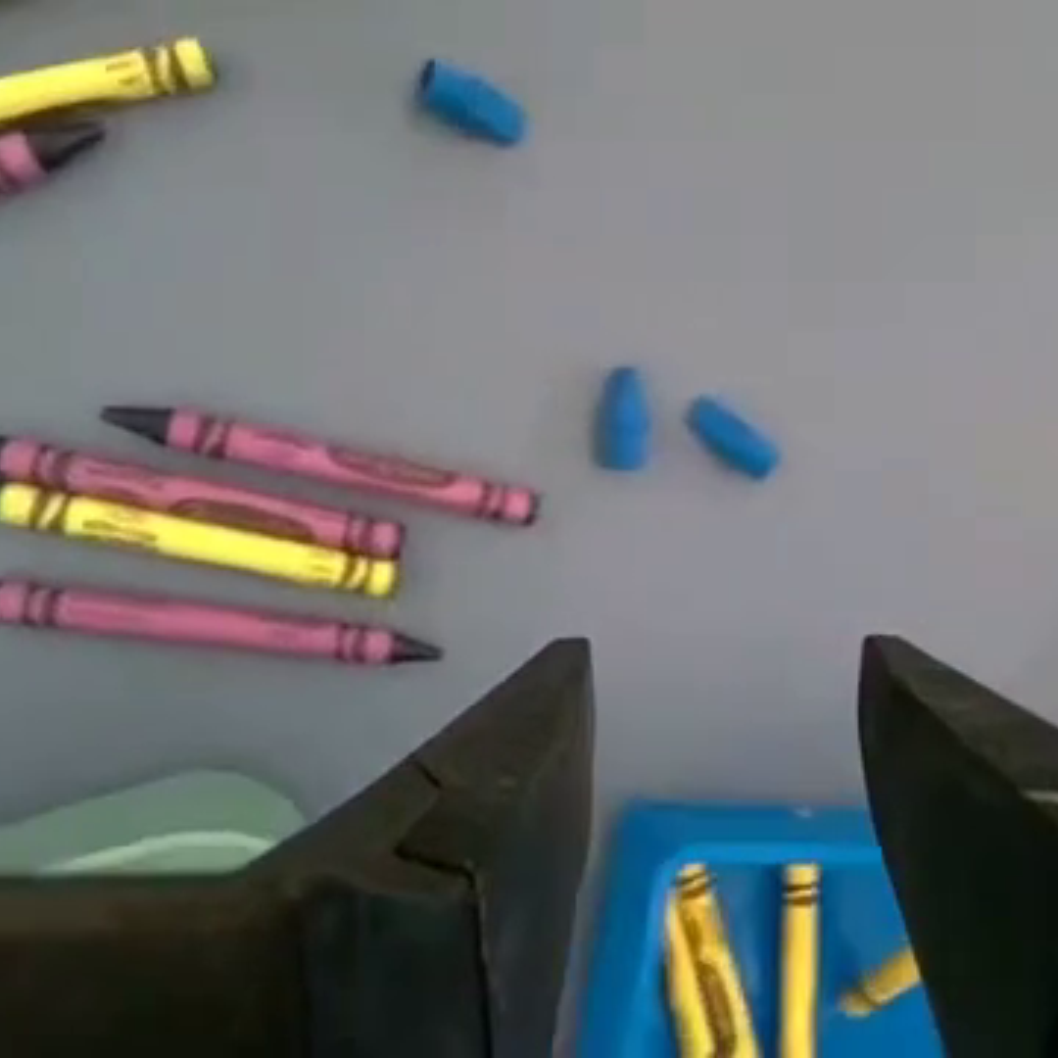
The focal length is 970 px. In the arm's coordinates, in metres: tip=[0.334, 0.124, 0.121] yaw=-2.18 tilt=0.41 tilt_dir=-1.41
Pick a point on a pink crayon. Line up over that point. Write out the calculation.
Pink crayon: pixel (265, 445)
Spot straight below the gripper: (530, 558)
Gap right in the picture ≈ -0.059 m
Gap up in the picture ≈ 0.027 m
Picture right, in the arm's axes = (cos(yaw), sin(yaw)) = (cos(-2.18), sin(-2.18)) = (-0.572, -0.820)
Picture up, in the arm's axes = (-sin(yaw), cos(yaw)) = (0.820, -0.572)
Move = gap right × picture right + gap up × picture up = -0.059 × (-0.572, -0.820) + 0.027 × (0.820, -0.572) = (0.056, 0.033) m
Goal = tip + move = (0.334, 0.124) + (0.056, 0.033) = (0.390, 0.157) m
Distance to move = √(0.056² + 0.033²) = 0.065 m
Lined up already (within 0.02 m)? 0.065 ≥ 0.02, so no
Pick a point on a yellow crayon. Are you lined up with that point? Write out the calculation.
Yellow crayon: pixel (54, 512)
Spot straight below the gripper: (530, 558)
Gap right in the picture ≈ -0.098 m
Gap up in the picture ≈ 0.013 m
Picture right, in the arm's axes = (cos(yaw), sin(yaw)) = (cos(-2.18), sin(-2.18)) = (-0.572, -0.820)
Picture up, in the arm's axes = (-sin(yaw), cos(yaw)) = (0.820, -0.572)
Move = gap right × picture right + gap up × picture up = -0.098 × (-0.572, -0.820) + 0.013 × (0.820, -0.572) = (0.067, 0.073) m
Goal = tip + move = (0.334, 0.124) + (0.067, 0.073) = (0.401, 0.197) m
Distance to move = √(0.067² + 0.073²) = 0.099 m
Lined up (within 0.02 m)? 0.099 ≥ 0.02, so no
